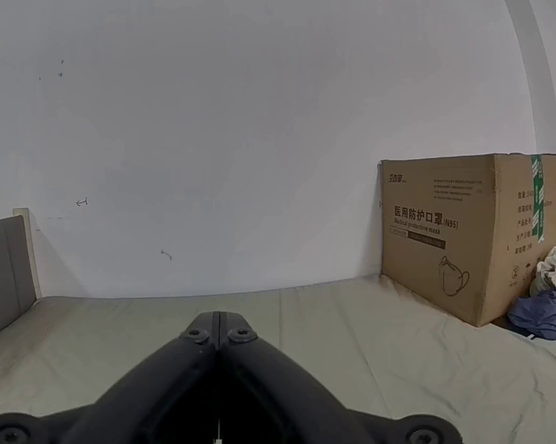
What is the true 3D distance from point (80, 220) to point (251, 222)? 27.4 inches
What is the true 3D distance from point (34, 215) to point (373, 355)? 51.9 inches
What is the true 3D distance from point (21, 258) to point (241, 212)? 35.7 inches
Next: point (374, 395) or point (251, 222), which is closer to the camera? Point (374, 395)
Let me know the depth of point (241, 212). 46.1 inches
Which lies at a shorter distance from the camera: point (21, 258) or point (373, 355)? Point (373, 355)
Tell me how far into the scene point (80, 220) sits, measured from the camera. 40.0 inches
